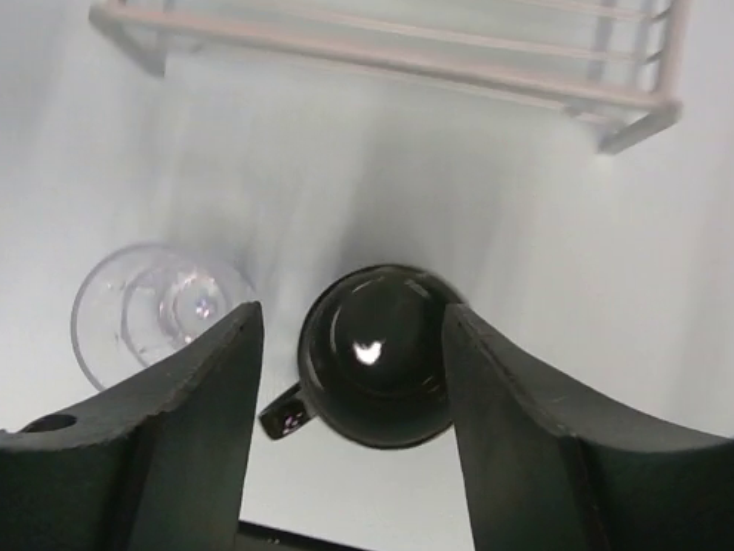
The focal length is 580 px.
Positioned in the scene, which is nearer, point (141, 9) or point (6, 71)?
point (141, 9)

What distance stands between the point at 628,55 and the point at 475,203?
13.1 centimetres

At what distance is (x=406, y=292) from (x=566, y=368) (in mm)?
135

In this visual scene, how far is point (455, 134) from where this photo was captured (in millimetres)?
360

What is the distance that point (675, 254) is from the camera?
35.6 cm

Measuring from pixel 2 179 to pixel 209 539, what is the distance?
36.5 centimetres

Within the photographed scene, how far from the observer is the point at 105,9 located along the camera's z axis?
29.6cm

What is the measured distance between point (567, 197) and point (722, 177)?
0.313 feet

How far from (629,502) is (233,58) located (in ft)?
1.203

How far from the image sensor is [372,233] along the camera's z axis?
36.4 centimetres

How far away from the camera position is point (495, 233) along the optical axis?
1.184 ft

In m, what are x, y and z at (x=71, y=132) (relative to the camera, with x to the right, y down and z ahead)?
(-0.193, -0.093, 0.370)

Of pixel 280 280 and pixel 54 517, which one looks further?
pixel 280 280

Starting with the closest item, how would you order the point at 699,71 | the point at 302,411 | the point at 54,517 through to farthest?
the point at 54,517 < the point at 302,411 < the point at 699,71

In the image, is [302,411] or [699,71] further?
[699,71]

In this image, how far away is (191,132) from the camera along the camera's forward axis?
367mm

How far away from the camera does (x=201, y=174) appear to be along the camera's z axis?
0.367 meters

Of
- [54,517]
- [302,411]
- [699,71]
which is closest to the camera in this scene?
[54,517]

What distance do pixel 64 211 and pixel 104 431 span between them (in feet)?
1.147

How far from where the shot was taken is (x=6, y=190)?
0.373 m

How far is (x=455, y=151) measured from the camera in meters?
0.360

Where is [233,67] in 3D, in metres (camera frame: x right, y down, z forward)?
(-0.086, -0.133, 0.364)

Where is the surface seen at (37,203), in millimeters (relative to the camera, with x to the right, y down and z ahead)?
(-216, -47, 372)
